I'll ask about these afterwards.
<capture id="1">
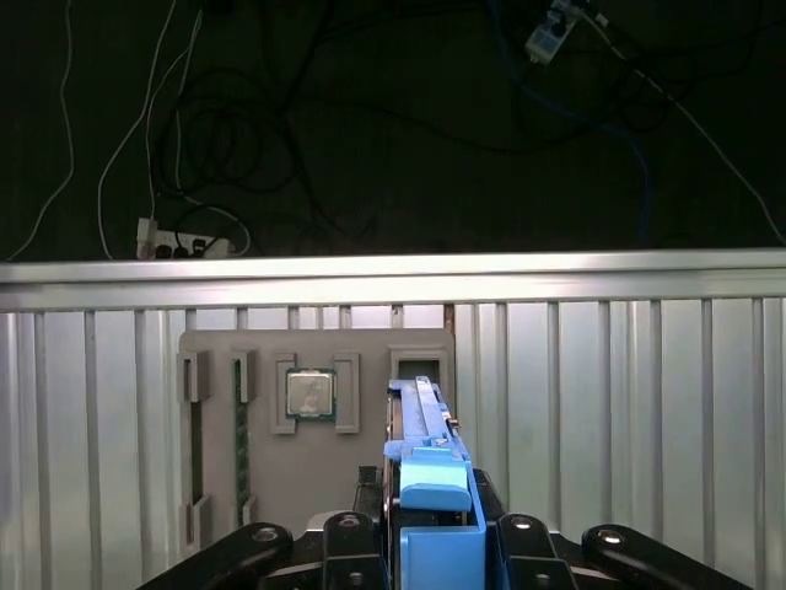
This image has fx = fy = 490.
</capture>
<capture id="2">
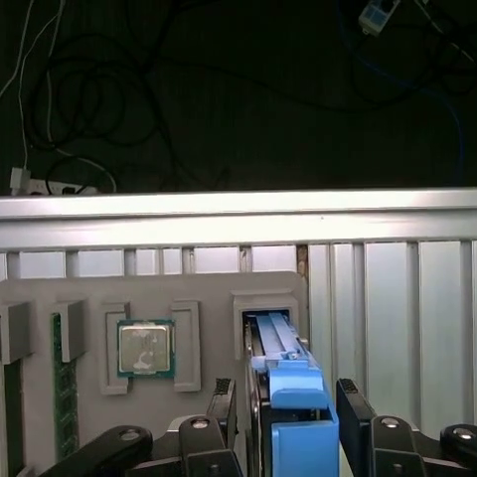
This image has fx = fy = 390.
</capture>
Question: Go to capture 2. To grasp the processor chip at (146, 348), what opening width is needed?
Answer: 3.5cm

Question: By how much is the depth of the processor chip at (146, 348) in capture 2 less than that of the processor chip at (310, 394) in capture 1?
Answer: 10.2cm

